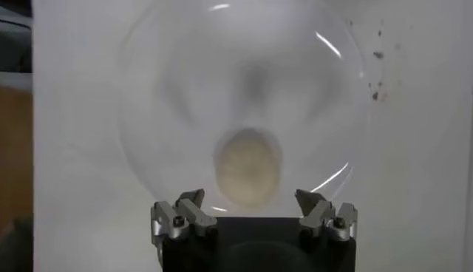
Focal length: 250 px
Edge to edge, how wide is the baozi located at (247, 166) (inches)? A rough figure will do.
4 in

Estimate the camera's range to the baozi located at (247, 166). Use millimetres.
Depth: 325 mm.

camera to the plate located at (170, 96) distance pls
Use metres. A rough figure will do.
0.31 m from the camera.

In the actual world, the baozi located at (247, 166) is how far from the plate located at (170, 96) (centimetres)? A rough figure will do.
Looks like 13 cm.

